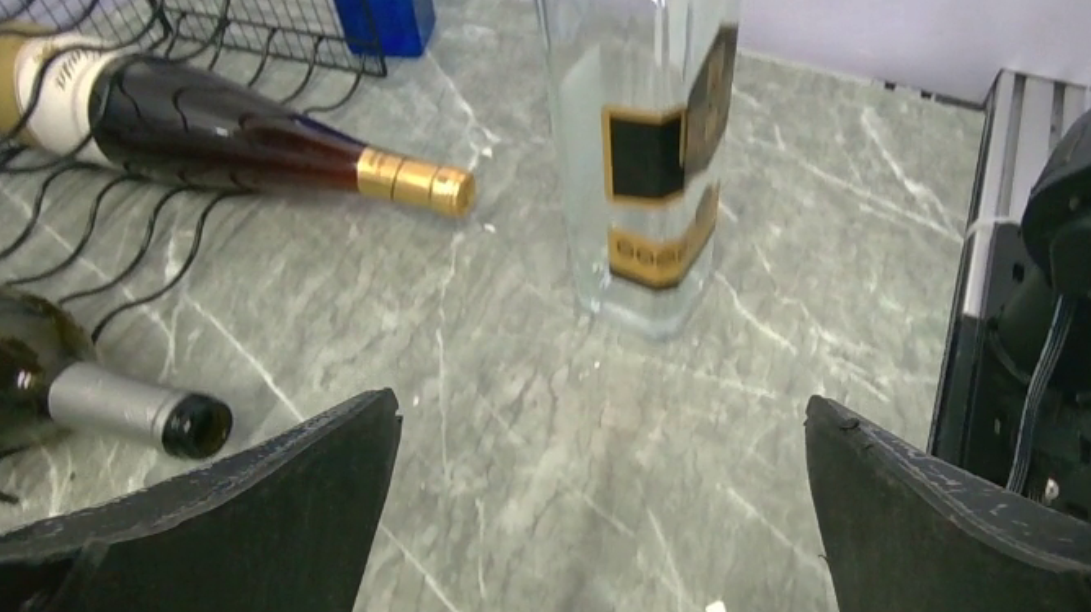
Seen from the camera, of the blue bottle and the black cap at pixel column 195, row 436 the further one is the blue bottle.
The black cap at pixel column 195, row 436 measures 2.5 centimetres across.
